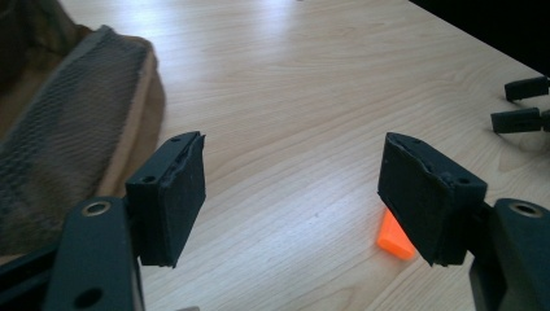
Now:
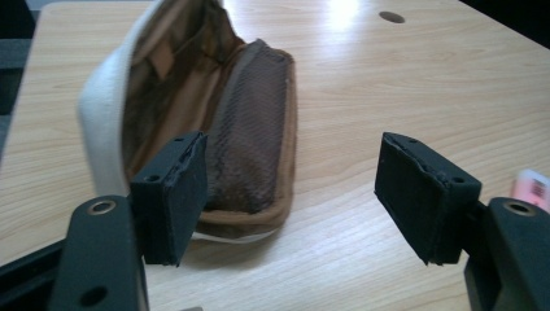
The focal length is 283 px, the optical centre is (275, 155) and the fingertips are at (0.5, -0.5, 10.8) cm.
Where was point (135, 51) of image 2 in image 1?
out of view
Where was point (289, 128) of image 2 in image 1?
[130, 131]
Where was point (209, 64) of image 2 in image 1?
[54, 60]
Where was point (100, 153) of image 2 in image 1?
out of view
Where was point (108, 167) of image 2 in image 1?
out of view
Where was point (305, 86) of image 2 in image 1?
[182, 77]
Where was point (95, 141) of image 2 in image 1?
out of view
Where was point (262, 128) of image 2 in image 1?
[85, 136]
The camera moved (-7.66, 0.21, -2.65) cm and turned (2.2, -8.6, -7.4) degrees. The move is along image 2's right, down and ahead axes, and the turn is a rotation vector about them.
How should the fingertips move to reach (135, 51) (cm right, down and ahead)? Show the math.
In image 1: out of view, so can't triangulate
Estimated depth ≈ 13.8 cm
Right of the camera = (x − centre x) × depth ÷ focal length = (135 − 275) × 13.8 ÷ 283 = -6.8 cm
Down from the camera = (y − centre y) × depth ÷ focal length = (51 − 155) × 13.8 ÷ 283 = -5.1 cm
Offset = (right, down, depth) − fingertips = (-6.8, -5.1, 13.8) − (0.5, -0.5, 10.8) = (-7.3, -4.6, 3.0) cm
Between the fingers? no
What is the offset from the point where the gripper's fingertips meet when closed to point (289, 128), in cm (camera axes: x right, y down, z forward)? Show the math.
In image 1: (130, 131)
Lens distortion: small
Without the rotation = (130, 131) rotated by (-2.2, 8.6, 7.4) degrees = (184, 128)
Shift in x = 184 − 289 = -105 px
Pixels from centre = 184 − 275 = -91 px
Depth = (focal length × move right − pixels from centre × move ahead) ÷ shift = (283 × (-7.66) − (-91) × (-2.65)) ÷ (-105) = (-2167.78 − 241.15) ÷ (-105) = -2408.93 ÷ (-105) = 22.9 cm
Right of the camera = (x − centre x) × depth ÷ focal length = (289 − 275) × 22.9 ÷ 283 = 1.1 cm
Down from the camera = (y − centre y) × depth ÷ focal length = (128 − 155) × 22.9 ÷ 283 = -2.2 cm
Offset = (right, down, depth) − fingertips = (1.1, -2.2, 22.9) − (0.5, -0.5, 10.8) = (0.6, -1.7, 12.1) cm
Between the fingers? no
